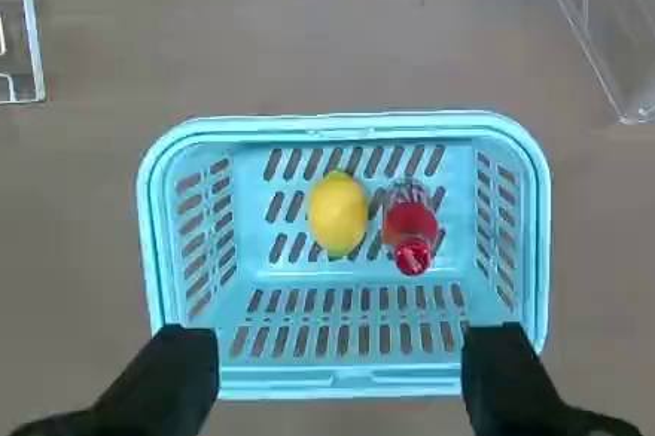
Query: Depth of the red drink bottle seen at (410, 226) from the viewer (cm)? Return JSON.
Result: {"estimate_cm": 48.7}
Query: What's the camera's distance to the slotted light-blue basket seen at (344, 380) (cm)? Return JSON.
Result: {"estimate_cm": 48.2}
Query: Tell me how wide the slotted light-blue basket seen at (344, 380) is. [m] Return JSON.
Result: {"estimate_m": 0.323}
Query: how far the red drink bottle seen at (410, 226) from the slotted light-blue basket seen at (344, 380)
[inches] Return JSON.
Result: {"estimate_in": 5.5}
